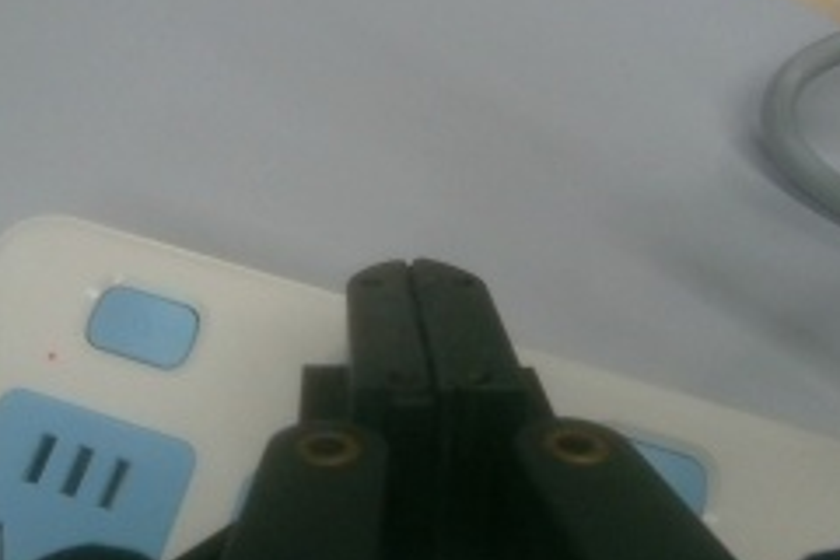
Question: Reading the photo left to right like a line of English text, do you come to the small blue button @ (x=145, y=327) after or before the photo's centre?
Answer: before

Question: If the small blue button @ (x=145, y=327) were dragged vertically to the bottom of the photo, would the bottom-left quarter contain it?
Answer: yes

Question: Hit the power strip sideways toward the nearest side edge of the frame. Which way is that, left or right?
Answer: left

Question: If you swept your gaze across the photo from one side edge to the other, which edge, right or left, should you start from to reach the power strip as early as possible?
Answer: left

